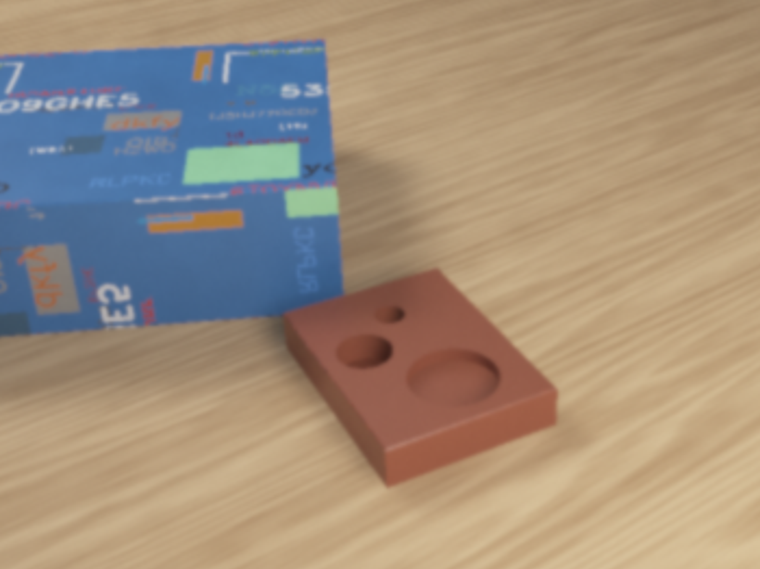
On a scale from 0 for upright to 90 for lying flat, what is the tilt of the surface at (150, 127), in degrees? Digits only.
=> 90
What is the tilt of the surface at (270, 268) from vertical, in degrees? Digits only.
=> 0
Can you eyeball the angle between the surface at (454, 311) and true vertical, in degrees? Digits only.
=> 90
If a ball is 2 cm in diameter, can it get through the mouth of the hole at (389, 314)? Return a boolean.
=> false
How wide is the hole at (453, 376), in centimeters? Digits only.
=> 3
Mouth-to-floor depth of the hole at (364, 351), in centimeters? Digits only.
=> 1
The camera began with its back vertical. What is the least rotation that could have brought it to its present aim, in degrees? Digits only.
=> 33
